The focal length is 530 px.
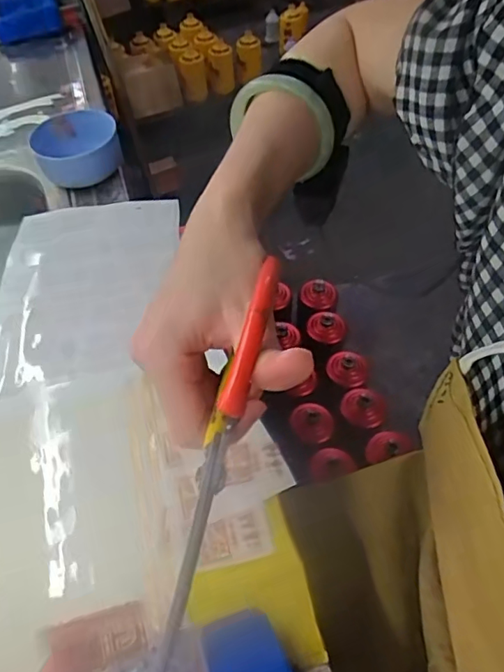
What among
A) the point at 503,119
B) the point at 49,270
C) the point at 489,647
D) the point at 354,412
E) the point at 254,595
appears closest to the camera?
the point at 489,647

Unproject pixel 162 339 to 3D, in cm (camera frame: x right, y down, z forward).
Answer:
(-4.4, 0.2, 26.0)

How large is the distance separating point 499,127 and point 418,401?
943mm

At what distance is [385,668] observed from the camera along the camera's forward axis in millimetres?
433

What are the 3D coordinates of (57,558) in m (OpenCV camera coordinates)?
(-0.143, 0.164, 0.391)

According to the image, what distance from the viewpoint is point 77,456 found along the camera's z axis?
0.442 meters

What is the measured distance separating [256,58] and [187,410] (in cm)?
223.2

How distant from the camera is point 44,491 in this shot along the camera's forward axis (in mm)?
427

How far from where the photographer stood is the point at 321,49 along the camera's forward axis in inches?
14.67

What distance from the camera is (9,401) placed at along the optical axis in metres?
0.478

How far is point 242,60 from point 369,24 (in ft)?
6.279

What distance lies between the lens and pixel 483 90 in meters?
0.265

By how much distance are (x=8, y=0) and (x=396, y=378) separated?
1124mm

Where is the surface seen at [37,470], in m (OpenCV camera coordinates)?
(-0.176, 0.110, 0.434)

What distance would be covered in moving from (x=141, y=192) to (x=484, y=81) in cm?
179.0

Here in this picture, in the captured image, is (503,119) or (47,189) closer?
(503,119)

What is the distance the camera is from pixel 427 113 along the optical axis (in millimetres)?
300

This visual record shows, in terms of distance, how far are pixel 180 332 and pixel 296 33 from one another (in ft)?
8.337

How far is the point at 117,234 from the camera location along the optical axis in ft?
2.015

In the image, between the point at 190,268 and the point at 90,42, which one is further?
the point at 90,42

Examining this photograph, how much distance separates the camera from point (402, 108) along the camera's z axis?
31.7 centimetres

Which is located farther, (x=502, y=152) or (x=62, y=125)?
(x=62, y=125)

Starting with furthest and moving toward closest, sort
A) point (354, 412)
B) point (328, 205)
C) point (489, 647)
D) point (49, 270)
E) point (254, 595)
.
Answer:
1. point (354, 412)
2. point (49, 270)
3. point (328, 205)
4. point (254, 595)
5. point (489, 647)
